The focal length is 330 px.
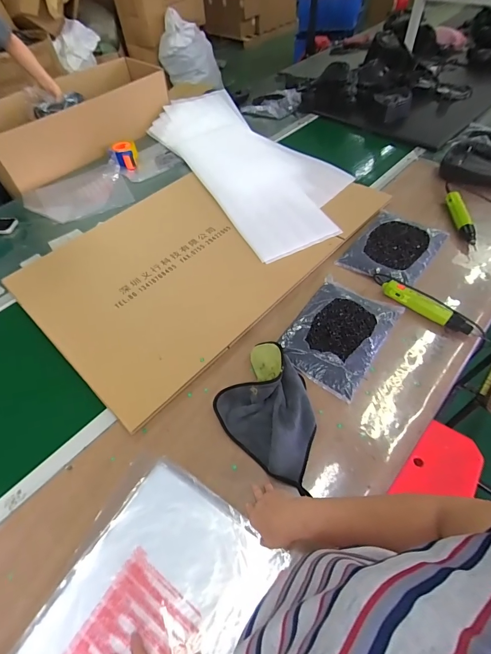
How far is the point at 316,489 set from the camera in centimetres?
62.6

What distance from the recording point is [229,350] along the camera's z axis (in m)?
0.809

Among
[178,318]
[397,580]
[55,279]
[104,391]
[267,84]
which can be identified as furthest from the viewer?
[267,84]

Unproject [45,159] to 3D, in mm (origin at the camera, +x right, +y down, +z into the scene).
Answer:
(-771, -646, 1267)

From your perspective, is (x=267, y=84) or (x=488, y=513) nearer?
(x=488, y=513)

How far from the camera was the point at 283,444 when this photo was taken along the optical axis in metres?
0.648

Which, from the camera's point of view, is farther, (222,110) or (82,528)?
(222,110)

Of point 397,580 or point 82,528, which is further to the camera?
point 82,528

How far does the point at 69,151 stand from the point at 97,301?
0.804 m

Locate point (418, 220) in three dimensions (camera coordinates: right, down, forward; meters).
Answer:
(0.535, -0.329, 1.015)

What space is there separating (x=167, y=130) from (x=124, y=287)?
0.853 meters

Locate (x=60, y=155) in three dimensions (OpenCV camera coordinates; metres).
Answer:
(-0.732, -0.677, 1.302)

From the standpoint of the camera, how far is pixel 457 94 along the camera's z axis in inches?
52.74

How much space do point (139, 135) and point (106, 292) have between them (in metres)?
0.915

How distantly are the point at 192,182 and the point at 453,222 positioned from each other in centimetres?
86.1

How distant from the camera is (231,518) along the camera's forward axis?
595mm

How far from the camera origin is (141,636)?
51.1cm

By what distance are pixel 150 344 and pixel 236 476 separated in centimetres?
38.2

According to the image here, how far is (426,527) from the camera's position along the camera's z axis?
373 mm

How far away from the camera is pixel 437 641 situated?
182 millimetres

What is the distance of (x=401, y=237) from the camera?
3.007 feet

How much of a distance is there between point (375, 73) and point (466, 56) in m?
0.457

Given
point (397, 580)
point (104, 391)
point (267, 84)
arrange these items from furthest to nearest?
point (267, 84), point (104, 391), point (397, 580)
